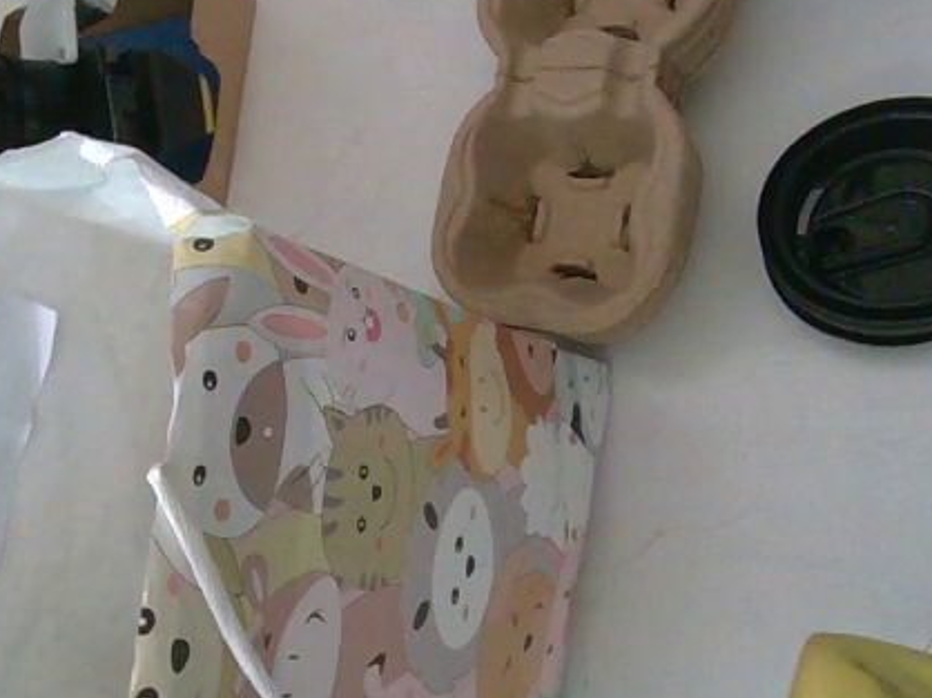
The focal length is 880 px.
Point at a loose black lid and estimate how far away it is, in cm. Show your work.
Pixel: (899, 224)
Edge pixels: (903, 99), (903, 344)
Size in the image = 344 - 99 = 245 px
Physical size ≈ 9.2 cm
Distance from the camera = focal length × physical size / size in the image = 880 × 9.2 / 245 = 33.0 cm
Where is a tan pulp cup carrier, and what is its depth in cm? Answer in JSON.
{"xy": [587, 72], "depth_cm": 35.7}
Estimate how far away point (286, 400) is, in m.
0.22
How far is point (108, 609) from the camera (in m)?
0.33
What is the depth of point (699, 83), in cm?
40.8
